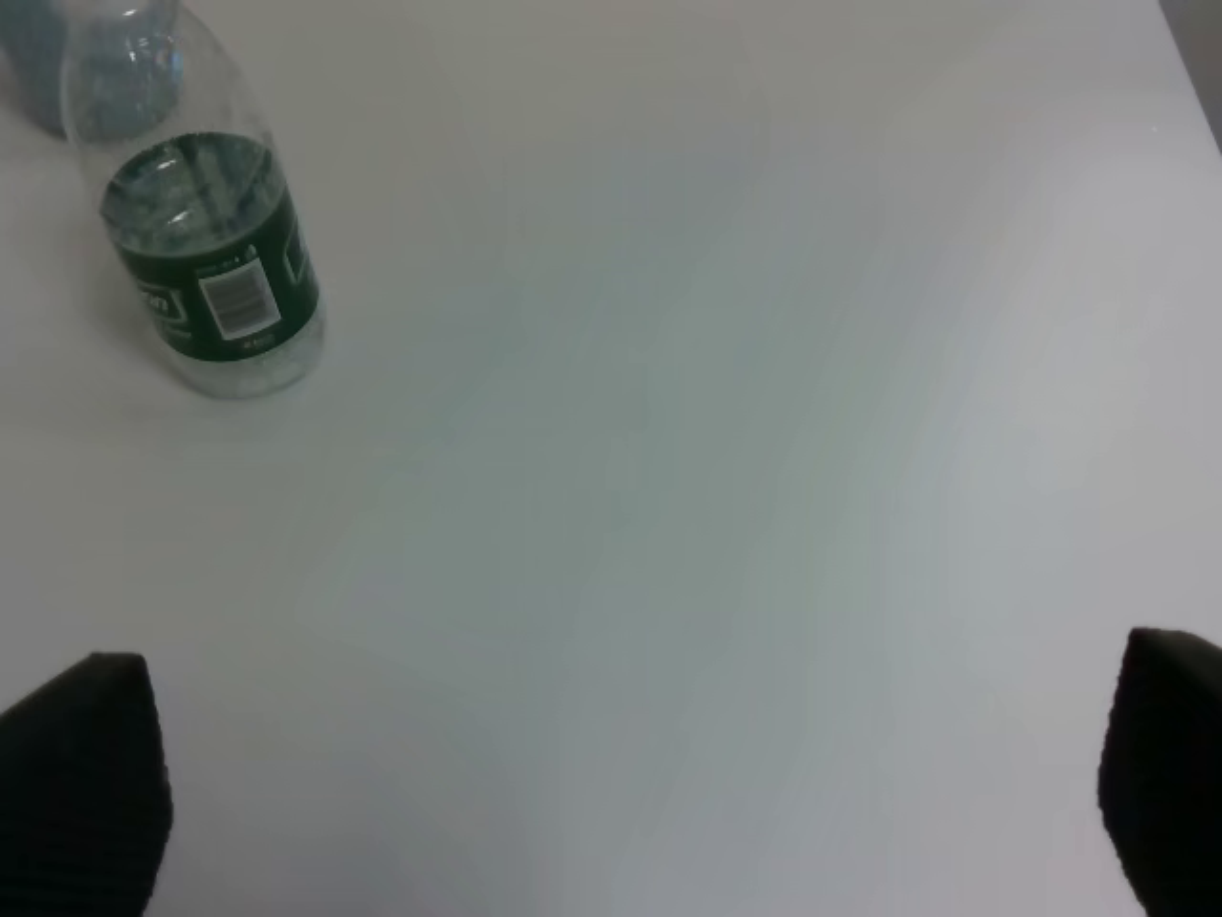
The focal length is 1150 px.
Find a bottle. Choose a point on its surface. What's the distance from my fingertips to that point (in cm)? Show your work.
Where the fingertips would meet: pixel (651, 761), depth: about 12.0 cm
Bottle: pixel (201, 251), depth: about 34.4 cm
Ahead = object depth - fingertip depth = 34.4 - 12.0 = 22.4 cm
Right of the fingertips: about -12.5 cm
Down from the fingertips: about -9.4 cm
Total distance = sqrt(ahead^2 + right^2 + down^2) = sqrt(22.4^2 + (-12.5)^2 + (-9.4)^2) = 27.3 cm
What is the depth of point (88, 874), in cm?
10.4
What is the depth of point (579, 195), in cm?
46.8
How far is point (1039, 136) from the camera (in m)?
0.492
